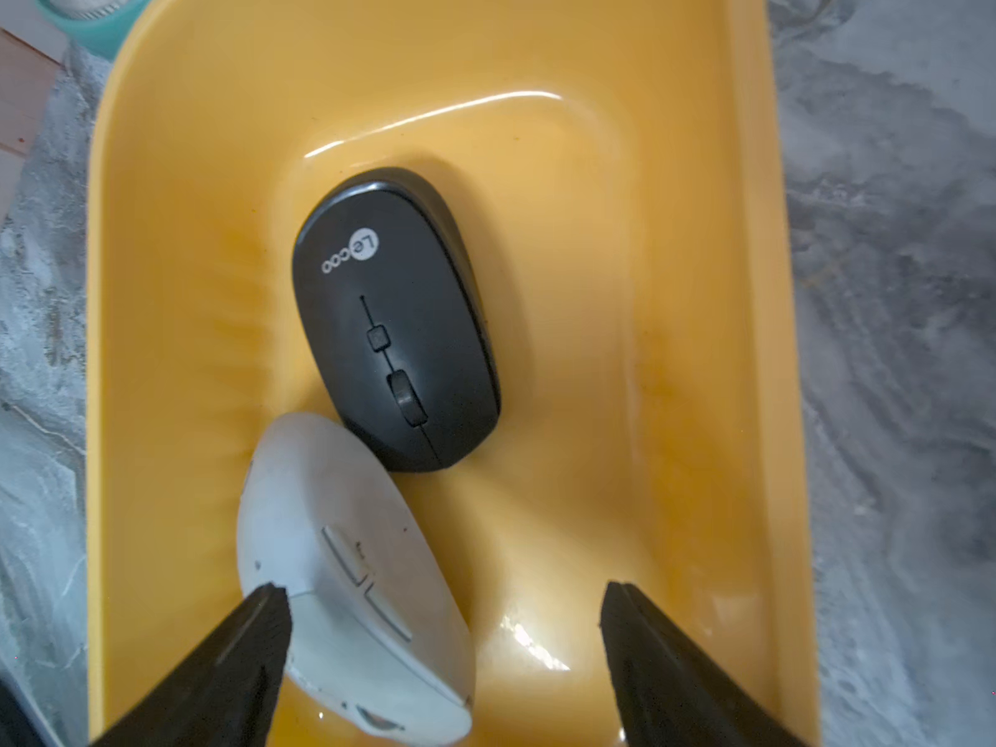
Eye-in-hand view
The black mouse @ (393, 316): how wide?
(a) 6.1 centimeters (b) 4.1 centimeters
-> a
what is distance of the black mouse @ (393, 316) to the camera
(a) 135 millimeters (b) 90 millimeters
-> a
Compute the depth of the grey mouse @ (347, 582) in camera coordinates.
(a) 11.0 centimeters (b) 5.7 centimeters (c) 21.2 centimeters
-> a
